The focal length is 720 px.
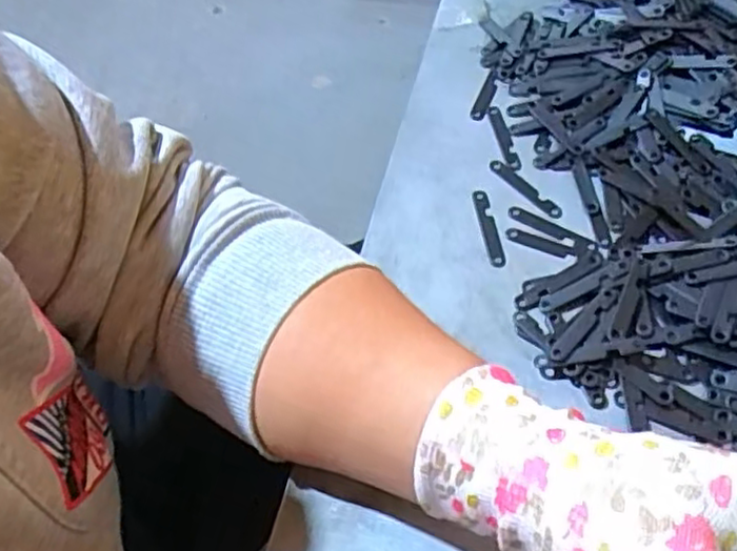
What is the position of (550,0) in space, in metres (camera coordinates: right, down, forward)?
(0.126, -0.191, 0.502)

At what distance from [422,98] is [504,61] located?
0.210 feet

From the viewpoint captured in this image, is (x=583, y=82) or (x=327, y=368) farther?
(x=583, y=82)

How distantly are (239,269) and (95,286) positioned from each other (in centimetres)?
5.9

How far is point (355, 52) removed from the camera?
158.2 centimetres

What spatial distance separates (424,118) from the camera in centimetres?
44.4

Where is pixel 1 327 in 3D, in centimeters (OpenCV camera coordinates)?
(-12.6, 1.8, 24.9)

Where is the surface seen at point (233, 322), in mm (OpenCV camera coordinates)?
(-56, 19, 300)

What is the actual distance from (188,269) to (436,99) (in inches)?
8.43

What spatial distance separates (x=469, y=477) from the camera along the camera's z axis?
0.815 ft

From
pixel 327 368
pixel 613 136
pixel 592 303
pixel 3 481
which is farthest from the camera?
pixel 613 136

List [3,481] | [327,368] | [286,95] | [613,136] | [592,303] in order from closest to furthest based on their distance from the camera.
[3,481] < [327,368] < [592,303] < [613,136] < [286,95]

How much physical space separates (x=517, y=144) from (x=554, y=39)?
9.0cm

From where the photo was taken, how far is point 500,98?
1.507 feet

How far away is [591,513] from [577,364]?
139mm

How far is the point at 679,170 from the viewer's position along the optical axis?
40.9 cm

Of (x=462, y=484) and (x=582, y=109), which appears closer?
(x=462, y=484)

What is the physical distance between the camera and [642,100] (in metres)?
0.431

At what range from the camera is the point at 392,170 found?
0.432m

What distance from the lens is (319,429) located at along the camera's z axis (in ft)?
0.934

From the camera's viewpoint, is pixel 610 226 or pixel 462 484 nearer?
pixel 462 484

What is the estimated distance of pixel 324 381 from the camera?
280mm

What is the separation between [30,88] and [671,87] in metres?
0.349
